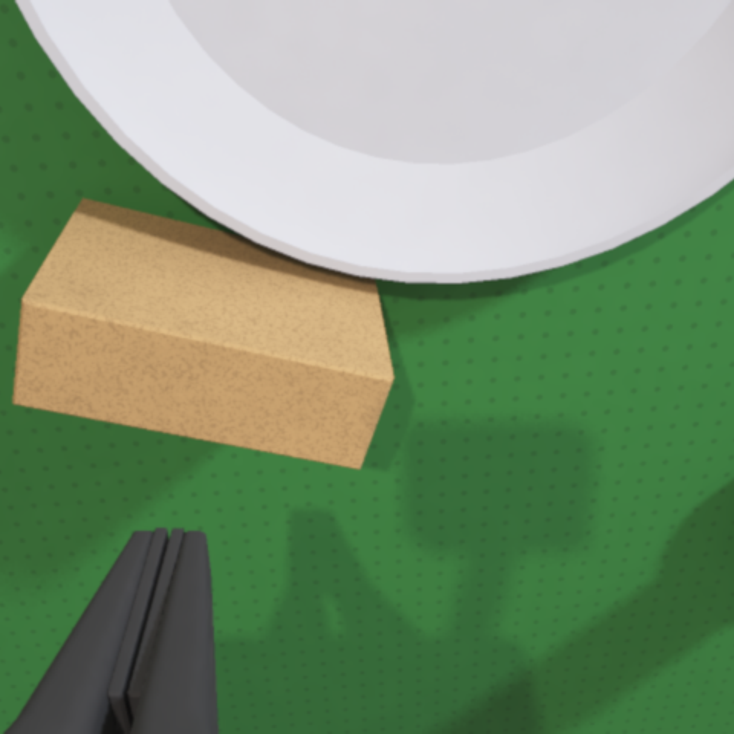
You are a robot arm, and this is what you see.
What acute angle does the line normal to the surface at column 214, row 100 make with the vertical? roughly 32 degrees
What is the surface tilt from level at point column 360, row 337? roughly 90 degrees
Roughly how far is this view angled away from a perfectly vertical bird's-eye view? roughly 33 degrees
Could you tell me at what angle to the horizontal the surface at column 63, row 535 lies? roughly 0 degrees
